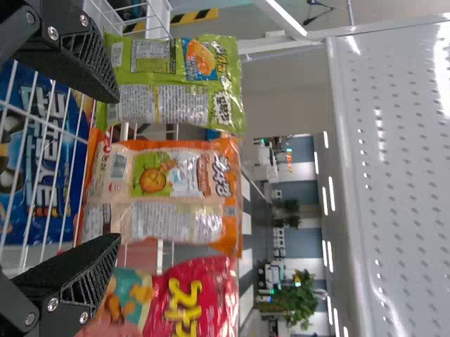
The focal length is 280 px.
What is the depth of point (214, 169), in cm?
38.6
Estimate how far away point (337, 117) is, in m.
0.395
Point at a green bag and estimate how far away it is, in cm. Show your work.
Position in the image: (183, 80)
Opposite edges: (171, 122), (172, 39)
Apparent span = √((172 − 171)² + (122 − 39)²) = 83 px
Physical span ≈ 12.1 cm
Distance = focal length × physical span / apparent span = 280 × 12.1 / 83 = 40.8 cm
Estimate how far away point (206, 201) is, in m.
0.364
